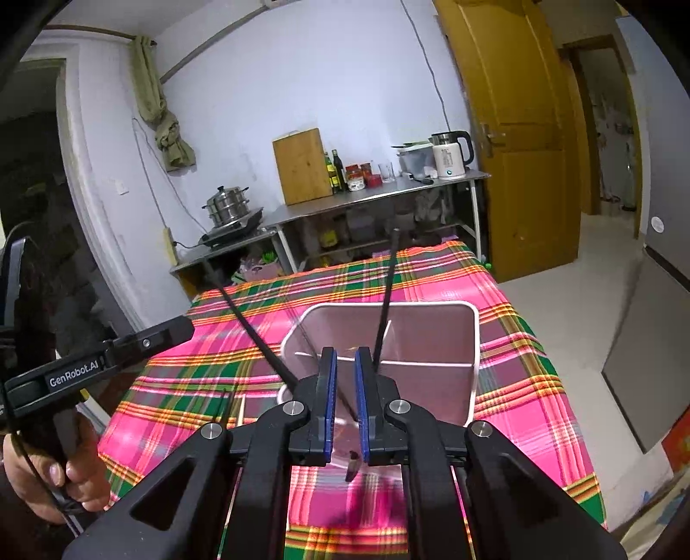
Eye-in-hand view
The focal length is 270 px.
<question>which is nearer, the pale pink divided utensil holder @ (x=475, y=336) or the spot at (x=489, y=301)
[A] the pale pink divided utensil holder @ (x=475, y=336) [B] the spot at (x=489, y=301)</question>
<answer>A</answer>
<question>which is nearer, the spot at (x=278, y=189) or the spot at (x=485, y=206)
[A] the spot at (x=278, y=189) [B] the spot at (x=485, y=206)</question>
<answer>B</answer>
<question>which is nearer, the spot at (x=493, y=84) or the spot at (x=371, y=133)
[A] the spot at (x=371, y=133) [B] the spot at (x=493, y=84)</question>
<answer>B</answer>
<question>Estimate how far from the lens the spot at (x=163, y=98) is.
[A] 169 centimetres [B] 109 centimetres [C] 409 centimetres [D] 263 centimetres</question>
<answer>B</answer>
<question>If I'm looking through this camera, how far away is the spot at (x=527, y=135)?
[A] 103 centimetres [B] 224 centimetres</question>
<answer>A</answer>
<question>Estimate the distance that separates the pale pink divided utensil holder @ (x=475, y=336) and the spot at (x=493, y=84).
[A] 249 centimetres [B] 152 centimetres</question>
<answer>B</answer>
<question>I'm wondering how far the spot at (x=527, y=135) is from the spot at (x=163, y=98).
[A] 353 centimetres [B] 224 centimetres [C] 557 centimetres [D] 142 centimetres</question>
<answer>B</answer>
